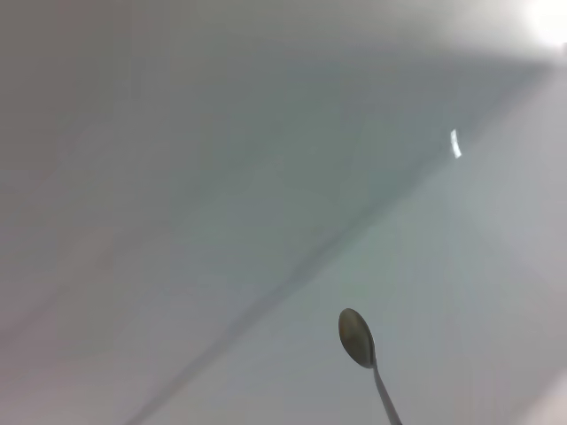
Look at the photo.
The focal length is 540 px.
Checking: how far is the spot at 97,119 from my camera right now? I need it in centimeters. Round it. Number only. 39
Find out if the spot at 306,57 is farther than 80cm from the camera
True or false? False
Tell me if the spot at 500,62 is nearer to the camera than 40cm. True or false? False
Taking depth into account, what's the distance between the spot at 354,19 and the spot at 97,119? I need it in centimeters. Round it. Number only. 25
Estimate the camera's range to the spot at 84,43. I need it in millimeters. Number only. 351
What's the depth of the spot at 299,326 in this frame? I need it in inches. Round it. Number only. 31
